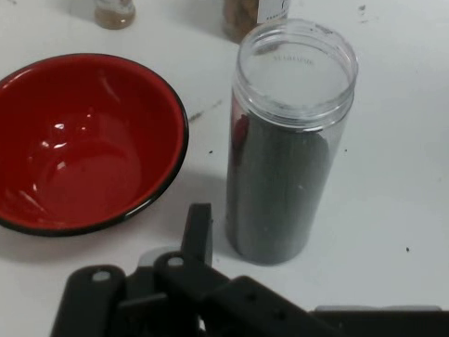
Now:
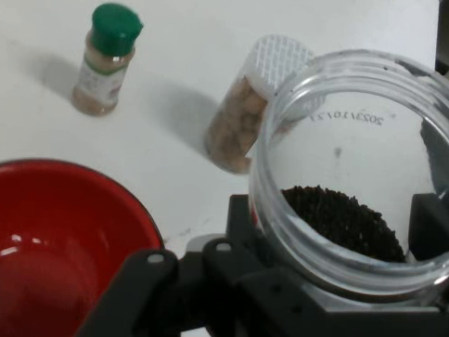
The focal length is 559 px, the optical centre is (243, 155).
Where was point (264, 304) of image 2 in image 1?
on the gripper
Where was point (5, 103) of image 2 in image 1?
[40, 36]
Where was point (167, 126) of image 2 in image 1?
[185, 22]
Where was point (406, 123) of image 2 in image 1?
out of view
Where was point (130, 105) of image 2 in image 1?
[148, 13]
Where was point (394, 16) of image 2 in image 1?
out of view
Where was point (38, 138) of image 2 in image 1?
hidden
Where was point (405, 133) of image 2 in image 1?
out of view
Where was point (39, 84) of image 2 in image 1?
[66, 16]
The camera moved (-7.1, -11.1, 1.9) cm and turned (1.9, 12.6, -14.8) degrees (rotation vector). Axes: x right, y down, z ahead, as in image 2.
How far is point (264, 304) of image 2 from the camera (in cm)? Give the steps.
In image 1: it moves with the camera, so can't triangulate
Depth ≈ 10.9 cm
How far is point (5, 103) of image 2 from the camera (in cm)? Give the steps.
In image 1: (40, 36)
Lens distortion: small
Corrected for the turn = (40, 36) rotated by (-1.9, -12.6, 14.8) degrees = (-69, -26)
Disparity in y = -26 - 103 = -129 px
Pixels from centre = -26 - 155 = -181 px
Depth = (focal length · move down - pixels from centre · move ahead) / disparity = (559 · (-11.1) - (-181) · 1.9) / (-129) = (-6204.9 - (-343.9)) / (-129) = -5861 / (-129) = 45.4 cm
